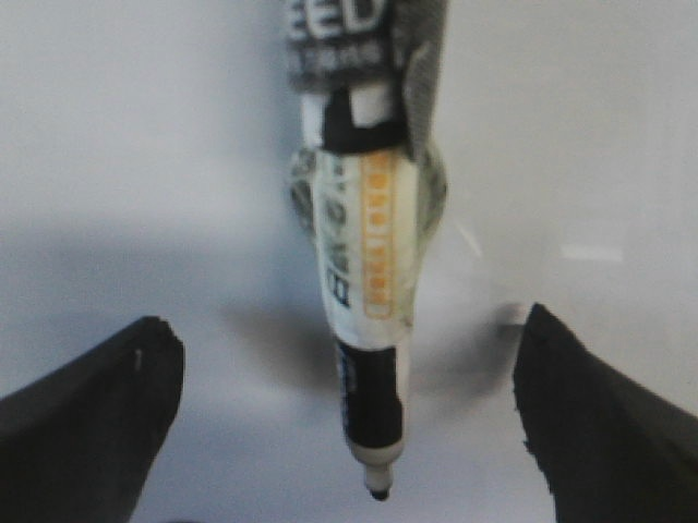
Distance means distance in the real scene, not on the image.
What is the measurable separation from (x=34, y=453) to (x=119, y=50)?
68mm

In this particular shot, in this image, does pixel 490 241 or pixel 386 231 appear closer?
pixel 386 231

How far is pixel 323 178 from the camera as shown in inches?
3.41

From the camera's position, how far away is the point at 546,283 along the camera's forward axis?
0.12 metres

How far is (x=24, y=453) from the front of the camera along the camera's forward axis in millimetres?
75

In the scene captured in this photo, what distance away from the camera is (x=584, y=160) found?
11.1 centimetres

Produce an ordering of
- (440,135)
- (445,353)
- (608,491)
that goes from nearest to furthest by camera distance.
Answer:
(608,491)
(440,135)
(445,353)

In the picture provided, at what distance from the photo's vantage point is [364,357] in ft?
0.33

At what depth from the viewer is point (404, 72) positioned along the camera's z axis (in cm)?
7.1

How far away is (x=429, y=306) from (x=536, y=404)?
0.109ft

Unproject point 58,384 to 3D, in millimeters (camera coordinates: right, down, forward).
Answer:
(-46, 23, 85)

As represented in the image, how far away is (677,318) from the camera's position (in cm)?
13.3

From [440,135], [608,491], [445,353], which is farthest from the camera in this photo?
[445,353]

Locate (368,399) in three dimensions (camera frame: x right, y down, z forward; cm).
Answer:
(0.4, 3.2, 10.7)

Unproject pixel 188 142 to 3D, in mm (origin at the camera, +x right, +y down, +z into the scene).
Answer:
(-32, -19, 106)

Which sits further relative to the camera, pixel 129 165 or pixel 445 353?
pixel 445 353

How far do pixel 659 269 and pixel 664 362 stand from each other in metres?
0.03

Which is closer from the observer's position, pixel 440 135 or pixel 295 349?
pixel 440 135

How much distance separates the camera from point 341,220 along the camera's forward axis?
87mm

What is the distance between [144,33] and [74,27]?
0.041ft

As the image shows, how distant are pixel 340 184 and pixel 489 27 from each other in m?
0.04

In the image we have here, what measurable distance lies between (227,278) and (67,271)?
0.04 meters

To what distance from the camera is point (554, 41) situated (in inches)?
3.91
